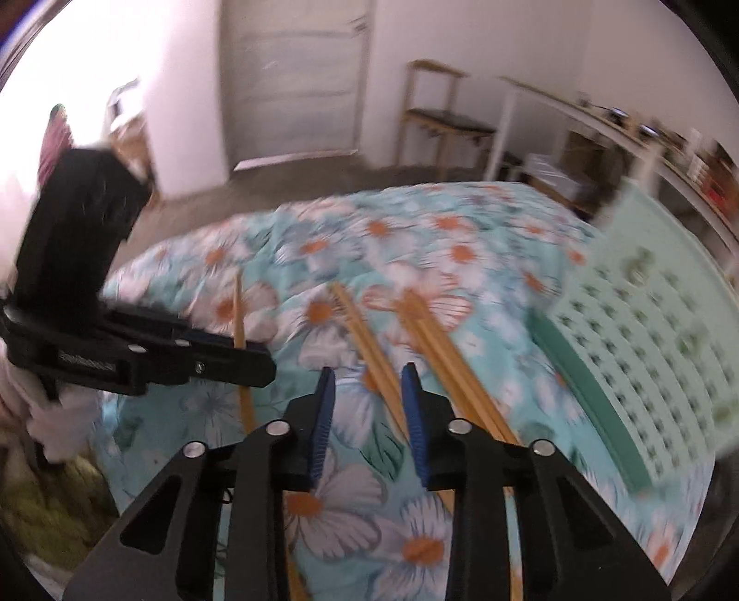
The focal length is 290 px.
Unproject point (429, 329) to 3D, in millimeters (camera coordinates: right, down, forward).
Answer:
(42, 16, 183)

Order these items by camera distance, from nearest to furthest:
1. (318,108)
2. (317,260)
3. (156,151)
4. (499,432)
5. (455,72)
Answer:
1. (499,432)
2. (317,260)
3. (156,151)
4. (455,72)
5. (318,108)

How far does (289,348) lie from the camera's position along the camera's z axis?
166 mm

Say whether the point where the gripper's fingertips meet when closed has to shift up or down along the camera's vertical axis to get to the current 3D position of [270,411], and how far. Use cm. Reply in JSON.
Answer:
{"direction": "down", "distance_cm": 2.0}

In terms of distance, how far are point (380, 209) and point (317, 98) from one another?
5.203 ft

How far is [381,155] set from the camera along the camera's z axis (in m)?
1.51

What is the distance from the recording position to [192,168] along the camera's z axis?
3.893ft

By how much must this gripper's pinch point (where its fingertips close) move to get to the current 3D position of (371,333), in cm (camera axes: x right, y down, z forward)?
(0.2, -2.0, 4.9)

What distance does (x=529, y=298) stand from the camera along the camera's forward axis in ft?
0.69

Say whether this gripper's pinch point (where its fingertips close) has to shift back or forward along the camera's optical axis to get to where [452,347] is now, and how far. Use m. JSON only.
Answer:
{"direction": "forward", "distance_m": 0.047}

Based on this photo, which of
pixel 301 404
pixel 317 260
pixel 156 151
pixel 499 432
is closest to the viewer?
pixel 301 404

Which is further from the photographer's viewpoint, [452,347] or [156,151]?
[156,151]

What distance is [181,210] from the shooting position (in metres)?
1.16

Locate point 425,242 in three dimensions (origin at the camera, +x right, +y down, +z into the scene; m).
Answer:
(0.049, -0.052, 0.228)

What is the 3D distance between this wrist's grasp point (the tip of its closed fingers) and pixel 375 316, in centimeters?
6.5

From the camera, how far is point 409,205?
287 millimetres

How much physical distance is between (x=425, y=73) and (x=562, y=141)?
0.91 metres

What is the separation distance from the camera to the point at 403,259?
0.22m

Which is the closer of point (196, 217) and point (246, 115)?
point (196, 217)

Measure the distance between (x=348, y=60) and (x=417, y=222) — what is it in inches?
64.77

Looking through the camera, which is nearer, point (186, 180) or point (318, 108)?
point (186, 180)

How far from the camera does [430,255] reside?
221 millimetres

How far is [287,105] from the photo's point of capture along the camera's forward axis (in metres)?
1.31

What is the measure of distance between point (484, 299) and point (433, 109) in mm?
1619

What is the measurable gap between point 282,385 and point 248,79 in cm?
170.8

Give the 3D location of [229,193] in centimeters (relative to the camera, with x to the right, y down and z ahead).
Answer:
(-70.5, -58.3, 126.8)

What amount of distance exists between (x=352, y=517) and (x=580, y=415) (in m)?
0.17
